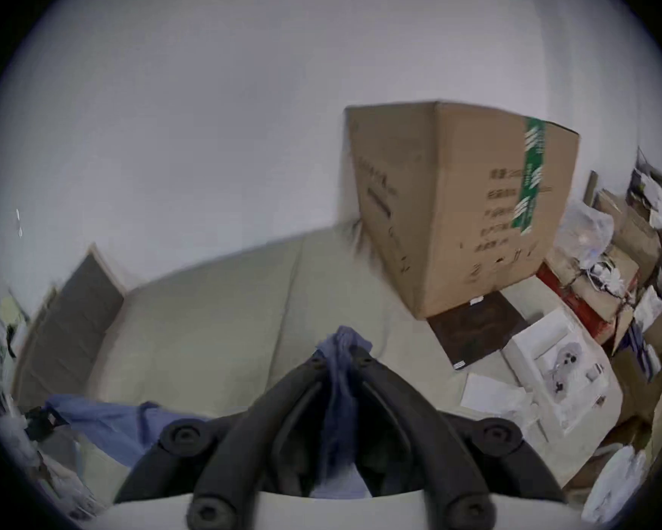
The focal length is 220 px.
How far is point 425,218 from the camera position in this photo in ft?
1.23

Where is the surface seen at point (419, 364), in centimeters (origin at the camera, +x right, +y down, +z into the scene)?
(20.7, 23.7, 44.6)

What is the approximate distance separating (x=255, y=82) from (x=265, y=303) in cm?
82.0

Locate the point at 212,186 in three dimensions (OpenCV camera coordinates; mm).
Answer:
(-513, -333, 796)

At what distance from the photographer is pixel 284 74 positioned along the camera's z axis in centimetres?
58.4

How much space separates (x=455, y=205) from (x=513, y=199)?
177 mm

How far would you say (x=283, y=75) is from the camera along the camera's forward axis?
58.7 cm

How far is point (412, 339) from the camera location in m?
0.50

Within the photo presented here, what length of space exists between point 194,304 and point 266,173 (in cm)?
61.8

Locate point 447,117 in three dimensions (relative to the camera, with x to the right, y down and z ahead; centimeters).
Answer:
(17.6, -22.6, 24.6)

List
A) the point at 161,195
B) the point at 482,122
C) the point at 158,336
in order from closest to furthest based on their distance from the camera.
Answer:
the point at 482,122, the point at 158,336, the point at 161,195

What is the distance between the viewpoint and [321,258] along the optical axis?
0.83 meters

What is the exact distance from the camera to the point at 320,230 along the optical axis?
3.294 feet

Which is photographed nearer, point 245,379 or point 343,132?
point 245,379

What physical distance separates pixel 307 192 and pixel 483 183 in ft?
2.37

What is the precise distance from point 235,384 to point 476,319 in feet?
2.21

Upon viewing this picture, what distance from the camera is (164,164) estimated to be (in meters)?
0.68

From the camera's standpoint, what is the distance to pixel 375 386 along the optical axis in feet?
0.23

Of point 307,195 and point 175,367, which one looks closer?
point 175,367

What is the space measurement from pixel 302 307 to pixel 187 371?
43.5 cm

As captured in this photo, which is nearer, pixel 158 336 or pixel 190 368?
pixel 190 368

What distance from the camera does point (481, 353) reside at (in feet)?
1.37

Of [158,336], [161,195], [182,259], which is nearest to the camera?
[158,336]
